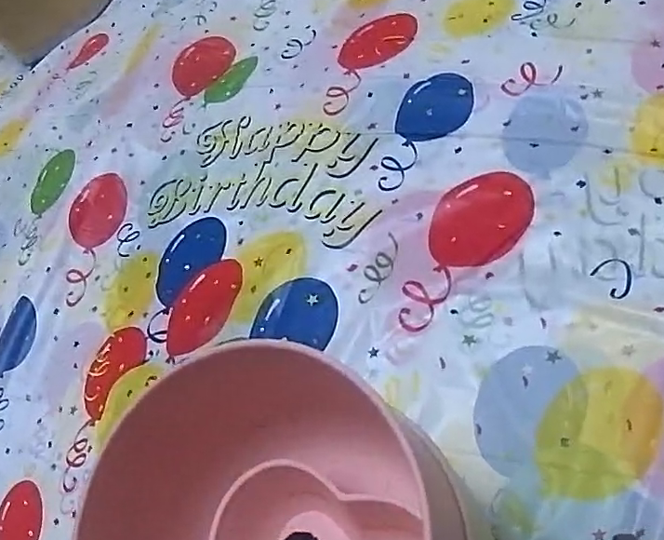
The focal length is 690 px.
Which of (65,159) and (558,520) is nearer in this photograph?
(558,520)

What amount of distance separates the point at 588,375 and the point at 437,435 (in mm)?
59

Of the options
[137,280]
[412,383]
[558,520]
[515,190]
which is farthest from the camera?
[137,280]

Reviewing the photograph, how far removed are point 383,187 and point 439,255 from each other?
52 mm

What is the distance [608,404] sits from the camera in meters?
0.222

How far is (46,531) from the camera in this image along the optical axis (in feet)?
1.030

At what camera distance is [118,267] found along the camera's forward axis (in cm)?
38.2

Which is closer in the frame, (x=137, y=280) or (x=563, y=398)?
(x=563, y=398)

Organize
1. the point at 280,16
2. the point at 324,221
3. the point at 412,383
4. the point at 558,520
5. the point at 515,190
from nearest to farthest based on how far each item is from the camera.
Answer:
1. the point at 558,520
2. the point at 412,383
3. the point at 515,190
4. the point at 324,221
5. the point at 280,16

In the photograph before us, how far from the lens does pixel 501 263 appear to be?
0.271 meters

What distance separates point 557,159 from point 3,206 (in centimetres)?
40.4

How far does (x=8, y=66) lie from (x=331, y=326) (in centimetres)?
53.4

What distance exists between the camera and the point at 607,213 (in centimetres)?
26.0

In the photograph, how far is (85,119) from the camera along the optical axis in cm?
49.2

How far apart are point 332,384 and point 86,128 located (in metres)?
0.393

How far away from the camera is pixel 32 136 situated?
20.44 inches

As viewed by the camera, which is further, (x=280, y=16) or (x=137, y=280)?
(x=280, y=16)

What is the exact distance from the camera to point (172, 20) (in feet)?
1.660

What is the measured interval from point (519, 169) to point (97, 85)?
36.4 cm

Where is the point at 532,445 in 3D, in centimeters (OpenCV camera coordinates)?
(6.9, 6.0, 22.7)

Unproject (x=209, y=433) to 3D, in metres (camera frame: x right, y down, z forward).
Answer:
(-0.033, 0.042, 0.179)

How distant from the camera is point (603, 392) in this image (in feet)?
0.739

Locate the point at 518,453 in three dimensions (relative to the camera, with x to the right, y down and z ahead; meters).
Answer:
(0.064, 0.063, 0.228)
